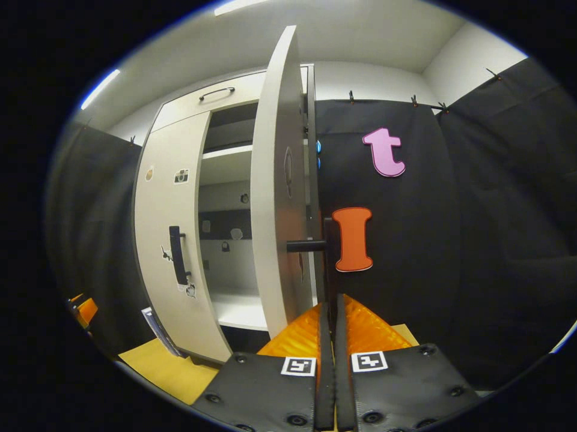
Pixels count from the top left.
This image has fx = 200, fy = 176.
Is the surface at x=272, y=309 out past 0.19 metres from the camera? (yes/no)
No.
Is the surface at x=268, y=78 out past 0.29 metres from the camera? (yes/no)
No.
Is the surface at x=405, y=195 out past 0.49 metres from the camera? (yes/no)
Yes.
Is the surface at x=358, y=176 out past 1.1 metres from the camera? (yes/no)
No.
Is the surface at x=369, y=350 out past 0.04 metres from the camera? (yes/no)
Yes.
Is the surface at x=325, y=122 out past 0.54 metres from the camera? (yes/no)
Yes.
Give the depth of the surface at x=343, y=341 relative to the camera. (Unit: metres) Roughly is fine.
0.07
